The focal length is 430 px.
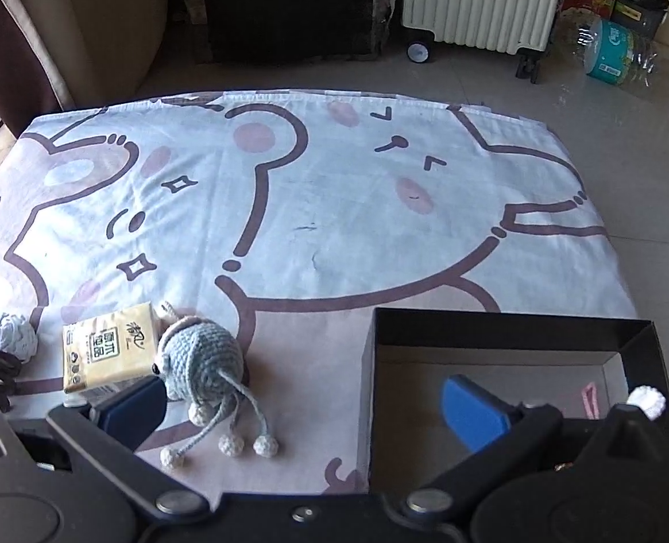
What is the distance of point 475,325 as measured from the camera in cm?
24.0

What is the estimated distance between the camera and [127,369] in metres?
0.249

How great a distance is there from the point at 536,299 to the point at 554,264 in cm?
4.6

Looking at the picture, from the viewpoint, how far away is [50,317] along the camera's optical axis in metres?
0.289

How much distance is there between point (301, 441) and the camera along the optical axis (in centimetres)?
25.3

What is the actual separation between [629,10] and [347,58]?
0.924m

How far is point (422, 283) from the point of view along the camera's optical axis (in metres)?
0.324

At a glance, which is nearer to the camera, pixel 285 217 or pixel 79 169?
pixel 285 217

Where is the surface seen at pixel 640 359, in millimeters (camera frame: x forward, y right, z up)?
(234, 211, -59)

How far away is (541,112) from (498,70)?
17.5 centimetres

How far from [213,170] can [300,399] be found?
24.2 cm

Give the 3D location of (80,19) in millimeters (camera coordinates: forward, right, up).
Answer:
(465, -365, 374)

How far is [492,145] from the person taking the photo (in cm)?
43.0

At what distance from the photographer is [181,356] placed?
23.4 cm

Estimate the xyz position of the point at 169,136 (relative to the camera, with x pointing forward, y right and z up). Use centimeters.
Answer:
(42.7, -17.8, 14.8)

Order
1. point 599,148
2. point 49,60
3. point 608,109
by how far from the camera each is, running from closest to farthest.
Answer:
point 49,60 < point 599,148 < point 608,109

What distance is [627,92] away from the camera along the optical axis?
35.27 inches

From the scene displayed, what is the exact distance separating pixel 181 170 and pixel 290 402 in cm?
26.0

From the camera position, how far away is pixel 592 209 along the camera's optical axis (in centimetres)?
38.7

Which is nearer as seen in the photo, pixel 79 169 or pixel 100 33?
pixel 79 169

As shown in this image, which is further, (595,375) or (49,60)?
(49,60)

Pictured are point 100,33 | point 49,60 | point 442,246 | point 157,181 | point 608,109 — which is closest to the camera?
point 442,246

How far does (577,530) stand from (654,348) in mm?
250
